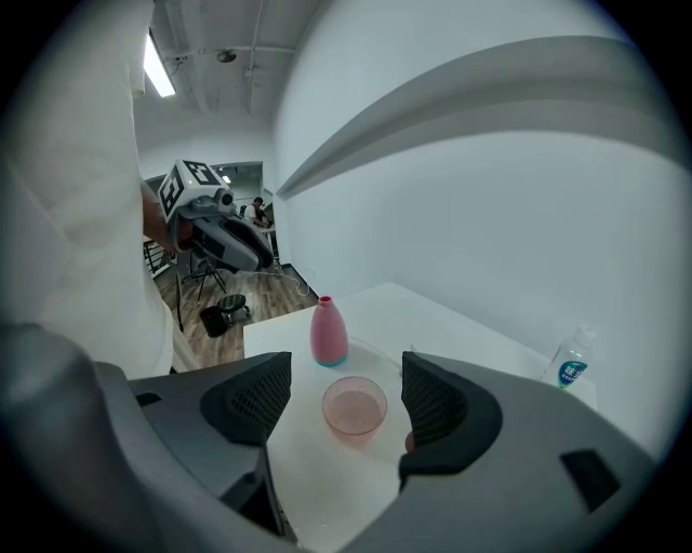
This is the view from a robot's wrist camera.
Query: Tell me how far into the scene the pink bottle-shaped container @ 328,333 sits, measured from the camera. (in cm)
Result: Close to 30.5 cm.
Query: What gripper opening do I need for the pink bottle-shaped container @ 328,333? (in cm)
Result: About 7.3 cm.
